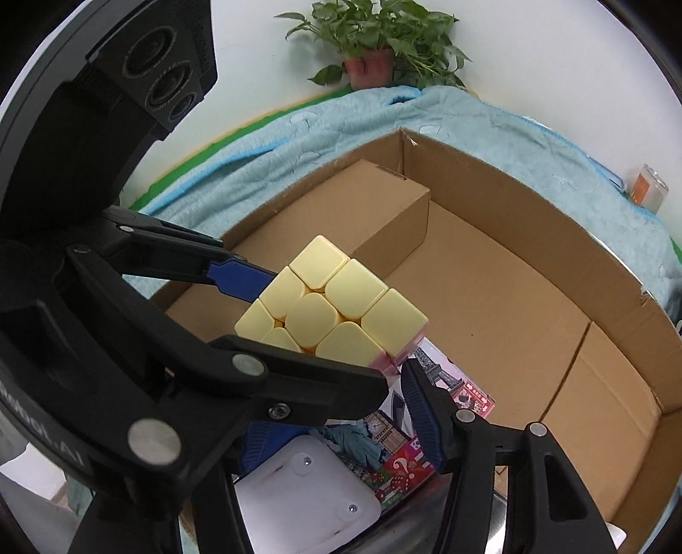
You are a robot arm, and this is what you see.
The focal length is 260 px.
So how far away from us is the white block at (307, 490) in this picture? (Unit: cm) approximately 11.7 centimeters
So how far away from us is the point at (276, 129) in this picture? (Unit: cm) approximately 35.5 centimeters
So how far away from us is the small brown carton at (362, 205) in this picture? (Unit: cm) approximately 17.7 centimeters
